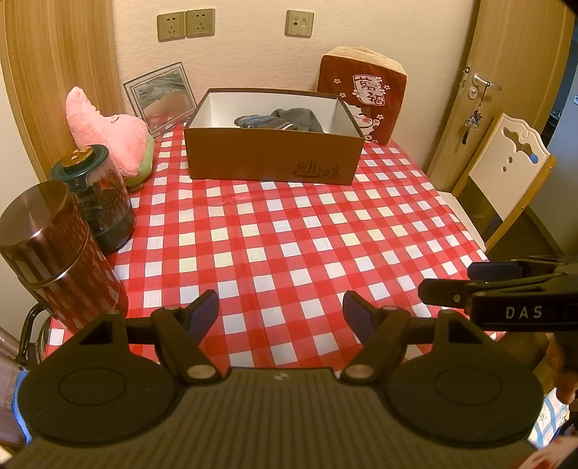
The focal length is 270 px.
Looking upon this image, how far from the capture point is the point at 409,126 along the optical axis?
1.016 meters

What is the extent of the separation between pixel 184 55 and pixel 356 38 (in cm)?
55.9

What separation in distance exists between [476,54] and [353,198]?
87.2cm

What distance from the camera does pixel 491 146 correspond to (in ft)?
2.963

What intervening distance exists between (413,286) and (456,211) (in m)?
0.929

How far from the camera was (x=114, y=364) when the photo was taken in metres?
0.056

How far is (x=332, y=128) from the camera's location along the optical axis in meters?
0.703

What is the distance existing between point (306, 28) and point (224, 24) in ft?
0.832

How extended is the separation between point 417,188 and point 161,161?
0.608 meters

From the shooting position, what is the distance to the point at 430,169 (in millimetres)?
1120

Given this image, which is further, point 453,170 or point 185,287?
point 453,170

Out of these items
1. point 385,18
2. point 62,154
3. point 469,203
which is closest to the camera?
point 62,154

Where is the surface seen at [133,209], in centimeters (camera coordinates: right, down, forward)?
(-28.4, -3.9, 46.7)

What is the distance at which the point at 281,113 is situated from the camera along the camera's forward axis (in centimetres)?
62.8

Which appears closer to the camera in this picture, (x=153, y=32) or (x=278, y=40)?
(x=153, y=32)

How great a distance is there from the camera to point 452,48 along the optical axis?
2.447ft

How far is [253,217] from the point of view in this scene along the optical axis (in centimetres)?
48.1

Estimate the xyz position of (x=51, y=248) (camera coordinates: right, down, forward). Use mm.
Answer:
(-215, 17, 185)

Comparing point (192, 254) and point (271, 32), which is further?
point (271, 32)

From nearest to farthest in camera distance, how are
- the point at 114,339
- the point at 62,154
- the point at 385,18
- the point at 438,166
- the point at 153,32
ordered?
the point at 114,339, the point at 62,154, the point at 153,32, the point at 385,18, the point at 438,166

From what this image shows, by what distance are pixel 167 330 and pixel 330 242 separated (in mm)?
391

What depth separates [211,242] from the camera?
434 mm

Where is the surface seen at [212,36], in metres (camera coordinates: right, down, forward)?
(-0.203, -0.574, 0.630)
